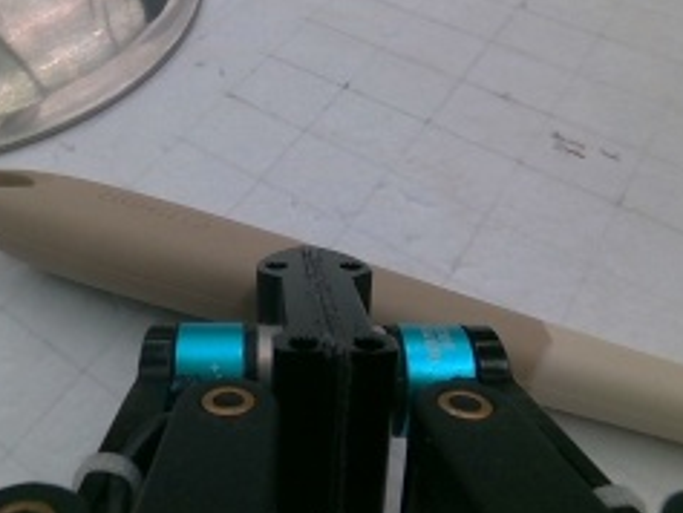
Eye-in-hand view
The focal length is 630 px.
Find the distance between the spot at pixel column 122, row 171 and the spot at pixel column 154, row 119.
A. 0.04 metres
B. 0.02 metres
B
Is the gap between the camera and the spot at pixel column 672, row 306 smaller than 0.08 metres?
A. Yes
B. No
B
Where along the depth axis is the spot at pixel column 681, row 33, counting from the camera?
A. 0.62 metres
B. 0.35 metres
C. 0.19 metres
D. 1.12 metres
C
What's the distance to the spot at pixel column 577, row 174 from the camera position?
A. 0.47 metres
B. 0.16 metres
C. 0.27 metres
B
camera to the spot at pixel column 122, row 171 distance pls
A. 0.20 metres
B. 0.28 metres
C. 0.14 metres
C
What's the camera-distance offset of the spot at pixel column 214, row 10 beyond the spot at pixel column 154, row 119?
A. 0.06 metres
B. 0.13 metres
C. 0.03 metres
C
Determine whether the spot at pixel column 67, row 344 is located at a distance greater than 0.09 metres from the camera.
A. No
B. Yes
B
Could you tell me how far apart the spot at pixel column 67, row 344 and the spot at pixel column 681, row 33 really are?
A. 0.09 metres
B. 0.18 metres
B
